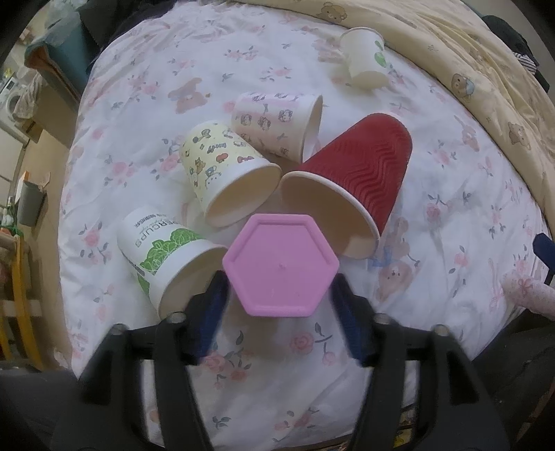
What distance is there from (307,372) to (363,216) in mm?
140

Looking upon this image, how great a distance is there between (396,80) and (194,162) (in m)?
0.322

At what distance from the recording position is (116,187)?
0.193 meters

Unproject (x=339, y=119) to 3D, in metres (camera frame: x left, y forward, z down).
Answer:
(-0.072, 0.226, -0.123)

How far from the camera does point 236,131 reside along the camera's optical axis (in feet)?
0.576

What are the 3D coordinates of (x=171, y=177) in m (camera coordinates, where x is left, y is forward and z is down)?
(0.112, 0.201, -0.048)

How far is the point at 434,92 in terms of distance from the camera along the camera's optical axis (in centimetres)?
23.7

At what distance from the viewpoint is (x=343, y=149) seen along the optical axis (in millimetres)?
138

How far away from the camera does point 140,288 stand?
0.164 metres

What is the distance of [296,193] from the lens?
0.498 feet

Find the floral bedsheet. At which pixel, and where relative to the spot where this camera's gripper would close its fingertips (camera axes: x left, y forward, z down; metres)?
(451, 180), offset (-0.221, 0.073, -0.088)

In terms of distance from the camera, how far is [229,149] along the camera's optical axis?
0.143 m

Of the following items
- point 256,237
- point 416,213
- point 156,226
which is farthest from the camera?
point 416,213

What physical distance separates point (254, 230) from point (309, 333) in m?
0.119

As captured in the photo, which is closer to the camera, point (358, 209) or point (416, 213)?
point (358, 209)

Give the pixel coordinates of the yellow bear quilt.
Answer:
[468,62]

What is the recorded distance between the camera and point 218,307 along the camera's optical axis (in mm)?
90

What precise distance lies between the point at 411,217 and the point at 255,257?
0.586 feet

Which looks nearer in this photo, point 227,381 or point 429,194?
point 227,381
